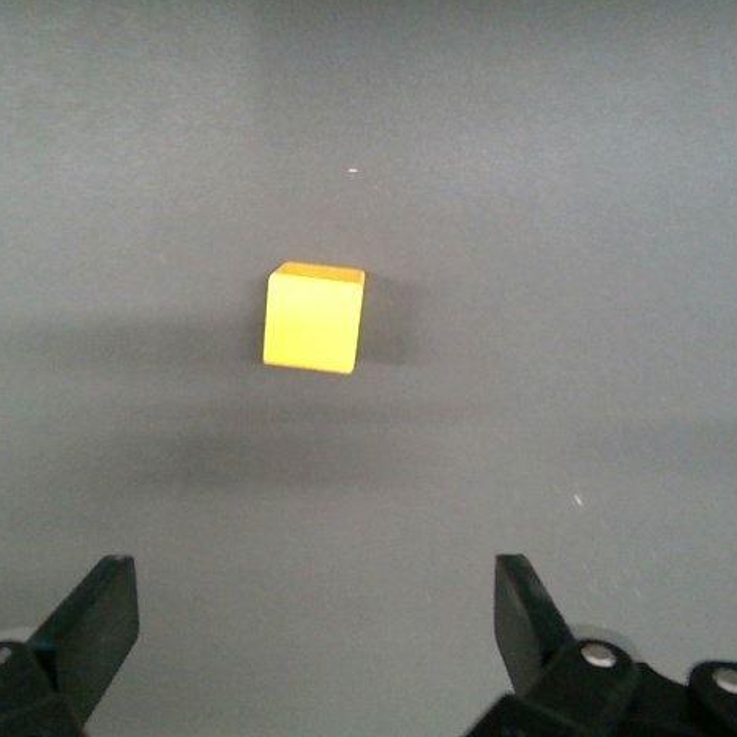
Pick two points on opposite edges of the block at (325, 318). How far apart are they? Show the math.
Physical span: about 5.0 cm
Endpoints: (266, 311), (359, 322)
Span in the image = sqrt((359 - 266)^2 + (322 - 311)^2) = 94 px
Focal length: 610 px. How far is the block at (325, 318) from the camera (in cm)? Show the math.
Depth = focal length * physical span / span in the image = 610 * 5.0 / 94 = 32.4 cm
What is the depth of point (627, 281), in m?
0.365
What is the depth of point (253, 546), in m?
0.429
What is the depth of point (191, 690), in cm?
46.6
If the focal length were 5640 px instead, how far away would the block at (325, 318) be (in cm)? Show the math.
Depth = focal length * physical span / span in the image = 5640 * 5.0 / 94 = 300.0 cm
